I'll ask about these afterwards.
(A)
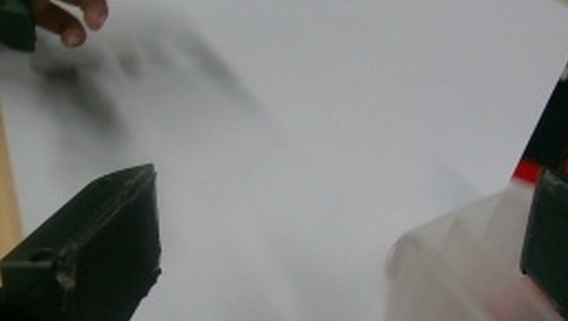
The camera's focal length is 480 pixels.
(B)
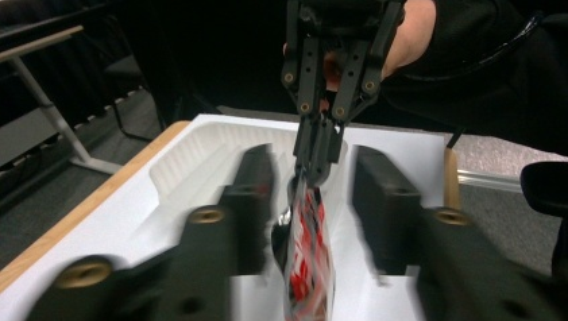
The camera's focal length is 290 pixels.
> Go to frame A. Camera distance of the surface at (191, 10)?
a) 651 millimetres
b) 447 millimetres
b
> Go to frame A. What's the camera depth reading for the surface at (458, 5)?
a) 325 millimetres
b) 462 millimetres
b
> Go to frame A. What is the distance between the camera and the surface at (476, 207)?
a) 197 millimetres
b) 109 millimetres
a
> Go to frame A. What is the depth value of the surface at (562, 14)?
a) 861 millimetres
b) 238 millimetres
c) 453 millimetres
c
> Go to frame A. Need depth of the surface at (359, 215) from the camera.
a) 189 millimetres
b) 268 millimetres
b
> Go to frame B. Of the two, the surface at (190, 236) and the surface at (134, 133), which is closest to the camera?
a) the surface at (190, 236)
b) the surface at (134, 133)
a
